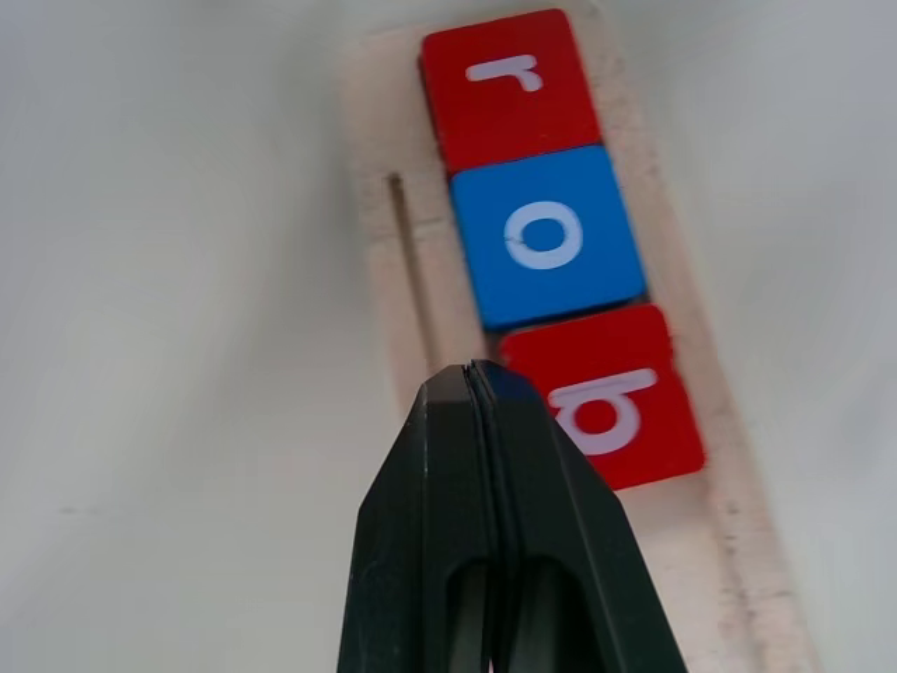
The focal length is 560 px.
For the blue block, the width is 33 mm.
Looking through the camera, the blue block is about 110 mm away.
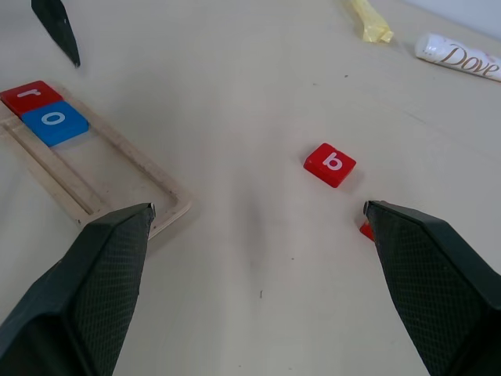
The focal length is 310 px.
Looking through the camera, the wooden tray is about 216 mm away.
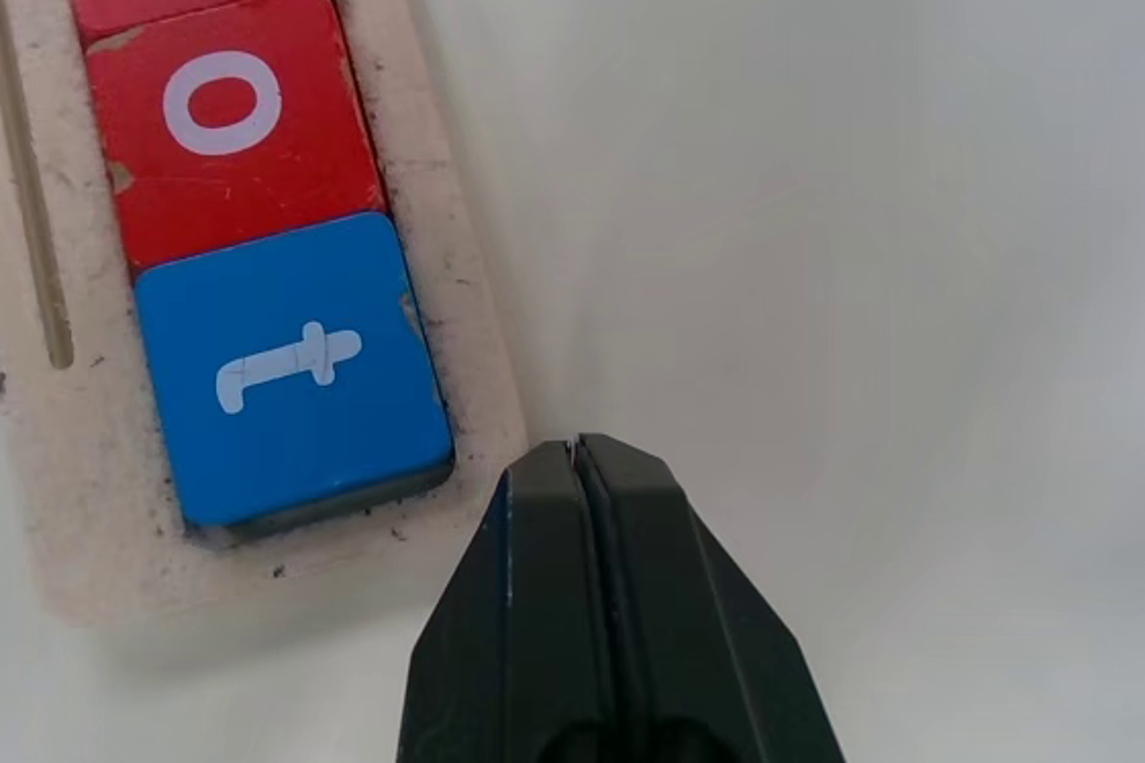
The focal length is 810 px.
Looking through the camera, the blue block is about 95 mm away.
